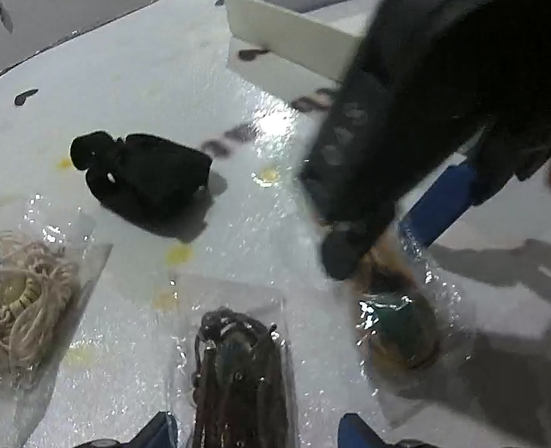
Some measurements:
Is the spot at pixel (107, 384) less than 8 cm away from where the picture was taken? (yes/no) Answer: no
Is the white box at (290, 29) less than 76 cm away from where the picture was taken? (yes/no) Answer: yes
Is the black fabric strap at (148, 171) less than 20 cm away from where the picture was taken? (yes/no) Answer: no
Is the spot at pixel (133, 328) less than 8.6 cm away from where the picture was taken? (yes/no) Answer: no
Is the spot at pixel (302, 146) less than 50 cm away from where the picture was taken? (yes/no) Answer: yes
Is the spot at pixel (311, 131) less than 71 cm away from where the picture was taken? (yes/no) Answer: yes
